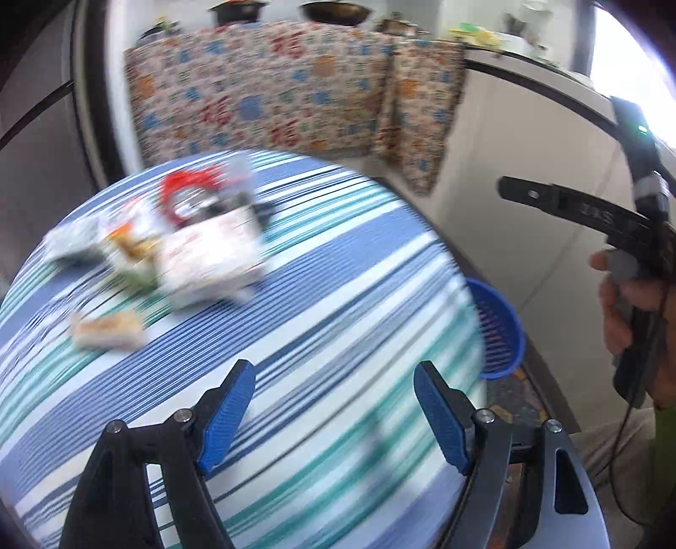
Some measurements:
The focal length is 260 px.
Is it the surface at x=368, y=205 or the surface at x=446, y=469 that's closer to the camera?
Answer:
The surface at x=446, y=469.
How much further from the camera does the surface at x=163, y=318 appear to be than the surface at x=289, y=421?
Answer:
Approximately 37 mm.
From where this photo was taken, how far away is the surface at x=473, y=164?
Answer:
Approximately 657 mm.
How far into the scene is the surface at x=458, y=451, counting from the camera?
Answer:
Approximately 64 mm.
Any idea how far the surface at x=446, y=469 is from the surface at x=182, y=359?
Answer:
Approximately 189 mm.
How far is the surface at x=182, y=359 from me, looking through this camera?
Answer:
Approximately 155 mm.
